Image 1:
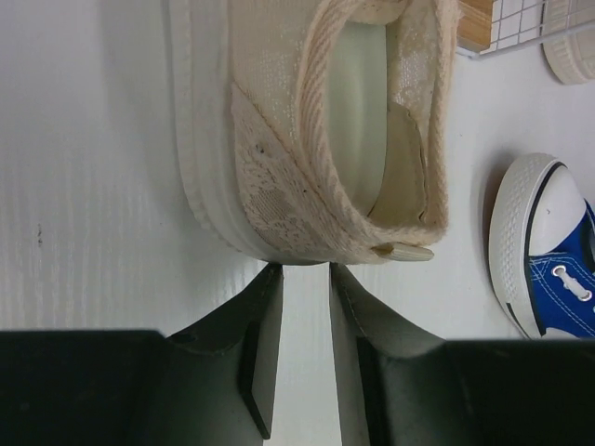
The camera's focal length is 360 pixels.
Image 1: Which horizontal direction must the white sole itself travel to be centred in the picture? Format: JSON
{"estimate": "left"}
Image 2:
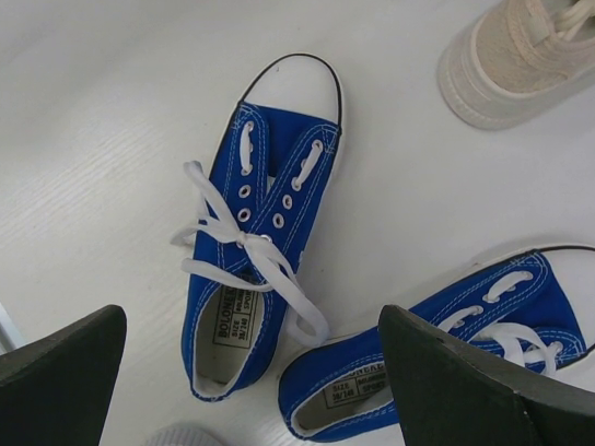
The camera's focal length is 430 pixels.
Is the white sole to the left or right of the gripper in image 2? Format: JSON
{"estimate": "right"}
